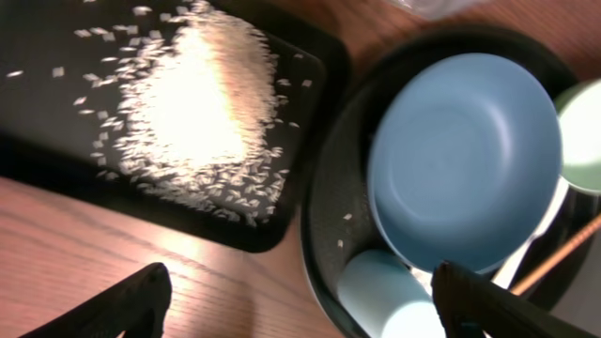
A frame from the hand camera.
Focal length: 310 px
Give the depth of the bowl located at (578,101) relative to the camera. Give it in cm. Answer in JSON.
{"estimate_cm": 30.4}

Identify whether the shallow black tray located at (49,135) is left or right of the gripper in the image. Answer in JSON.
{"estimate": "left"}

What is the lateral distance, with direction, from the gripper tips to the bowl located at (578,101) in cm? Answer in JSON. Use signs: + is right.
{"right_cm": 27.8}

